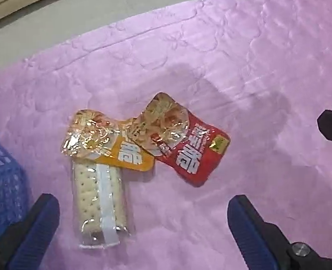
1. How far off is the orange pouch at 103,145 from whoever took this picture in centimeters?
around 24cm
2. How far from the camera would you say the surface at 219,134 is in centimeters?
around 25cm
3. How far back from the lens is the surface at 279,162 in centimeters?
around 23cm
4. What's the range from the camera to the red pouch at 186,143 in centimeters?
around 25cm
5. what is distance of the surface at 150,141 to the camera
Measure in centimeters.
around 25cm
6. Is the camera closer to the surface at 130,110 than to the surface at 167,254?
nope
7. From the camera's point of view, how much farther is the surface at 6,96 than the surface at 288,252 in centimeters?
around 23cm
